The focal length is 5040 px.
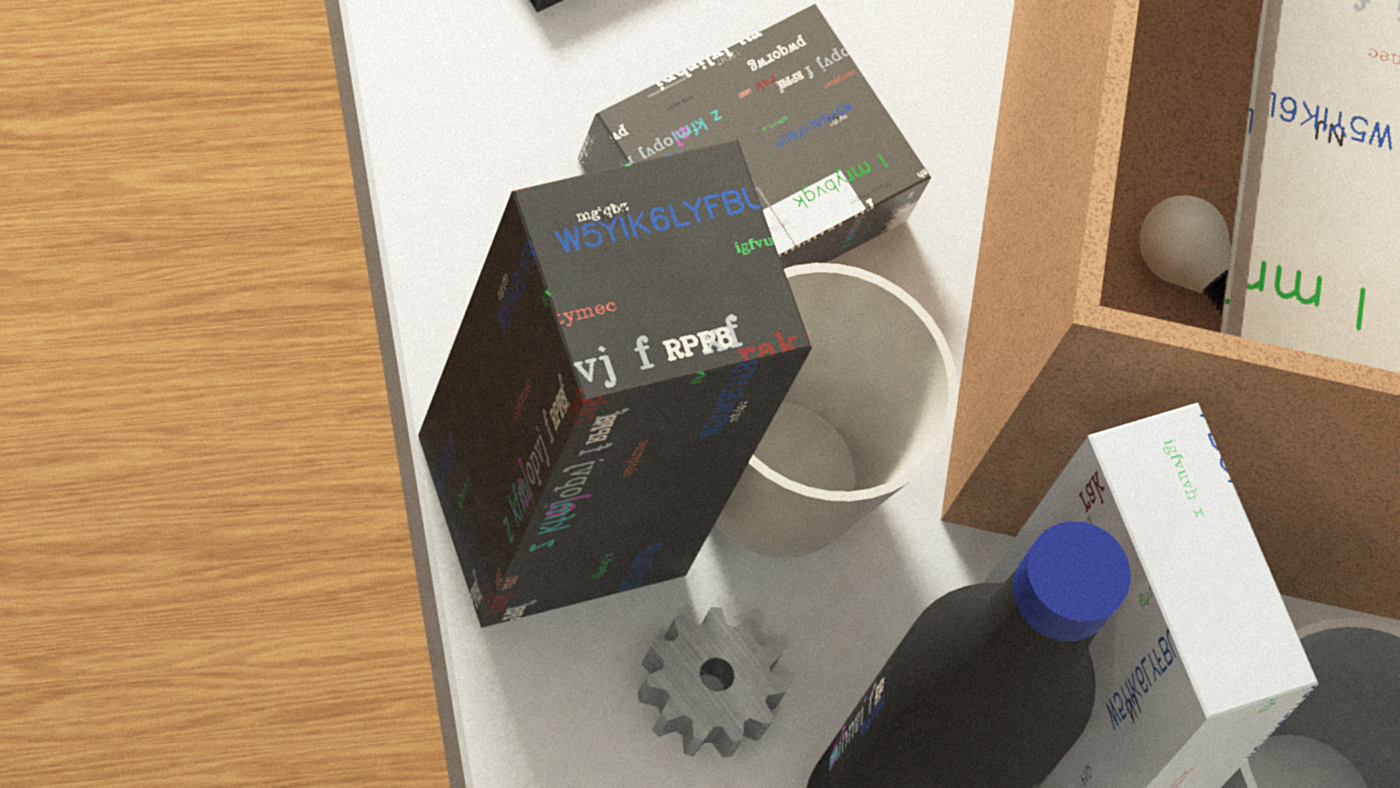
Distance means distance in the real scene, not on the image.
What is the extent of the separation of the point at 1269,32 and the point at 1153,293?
103mm

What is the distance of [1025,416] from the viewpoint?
158.5 cm

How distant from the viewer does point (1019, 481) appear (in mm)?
1632

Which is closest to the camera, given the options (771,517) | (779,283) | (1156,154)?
(779,283)

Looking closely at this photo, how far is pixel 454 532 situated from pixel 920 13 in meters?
0.261

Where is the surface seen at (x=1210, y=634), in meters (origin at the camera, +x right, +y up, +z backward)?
(0.151, -0.071, -1.491)

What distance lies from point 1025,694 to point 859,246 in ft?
0.913

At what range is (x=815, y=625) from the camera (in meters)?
1.649

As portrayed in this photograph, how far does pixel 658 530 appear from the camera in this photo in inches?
62.55

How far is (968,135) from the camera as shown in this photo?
68.04 inches

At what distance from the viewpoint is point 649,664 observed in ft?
5.338

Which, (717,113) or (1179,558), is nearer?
(1179,558)

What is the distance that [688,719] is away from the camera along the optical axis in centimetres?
161.2

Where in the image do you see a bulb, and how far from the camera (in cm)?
[1188,246], 169.4 cm

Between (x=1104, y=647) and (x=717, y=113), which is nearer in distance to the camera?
(x=1104, y=647)

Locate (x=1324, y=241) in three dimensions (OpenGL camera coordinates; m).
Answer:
(0.203, 0.050, -1.643)

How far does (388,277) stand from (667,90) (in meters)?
0.111

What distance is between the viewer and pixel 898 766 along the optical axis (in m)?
1.522
